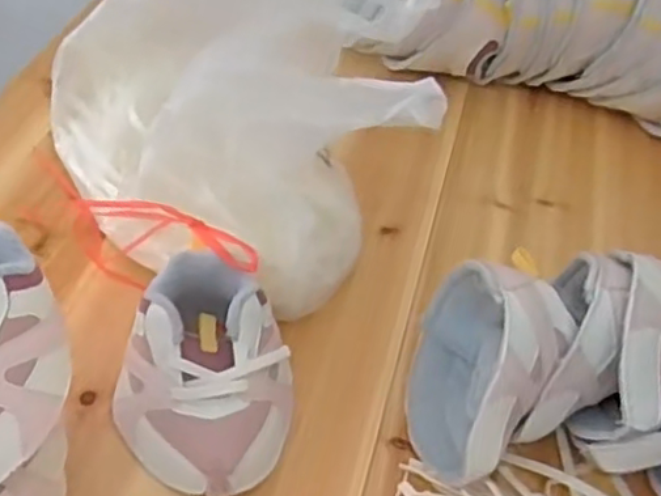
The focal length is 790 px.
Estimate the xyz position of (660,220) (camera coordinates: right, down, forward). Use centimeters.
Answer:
(25.8, -2.2, 66.0)

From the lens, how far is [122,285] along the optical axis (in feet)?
1.718

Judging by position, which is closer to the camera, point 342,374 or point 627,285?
point 627,285

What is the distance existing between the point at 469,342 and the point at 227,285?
0.520 feet

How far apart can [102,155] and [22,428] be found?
0.257 meters

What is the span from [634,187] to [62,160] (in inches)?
18.28

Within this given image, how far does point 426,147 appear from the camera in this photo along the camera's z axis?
67.5cm

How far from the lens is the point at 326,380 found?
1.617 feet

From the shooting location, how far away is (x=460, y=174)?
65.8cm

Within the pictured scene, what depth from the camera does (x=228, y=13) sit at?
55.8 cm

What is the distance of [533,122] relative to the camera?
725 millimetres

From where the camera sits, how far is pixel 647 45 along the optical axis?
0.680 m

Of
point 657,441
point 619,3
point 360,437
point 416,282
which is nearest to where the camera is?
point 657,441

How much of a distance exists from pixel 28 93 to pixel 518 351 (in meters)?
0.452

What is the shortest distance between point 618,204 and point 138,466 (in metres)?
0.435

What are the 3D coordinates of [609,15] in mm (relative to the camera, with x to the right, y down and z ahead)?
(228, -193, 682)

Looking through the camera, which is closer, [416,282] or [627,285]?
[627,285]

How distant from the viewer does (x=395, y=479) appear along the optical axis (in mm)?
454

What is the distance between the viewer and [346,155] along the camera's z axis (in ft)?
2.113

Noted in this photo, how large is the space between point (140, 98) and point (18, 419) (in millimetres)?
285

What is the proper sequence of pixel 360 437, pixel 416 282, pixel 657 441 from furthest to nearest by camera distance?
pixel 416 282
pixel 360 437
pixel 657 441

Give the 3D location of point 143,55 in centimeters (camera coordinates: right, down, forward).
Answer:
(-14.4, -14.9, 59.1)
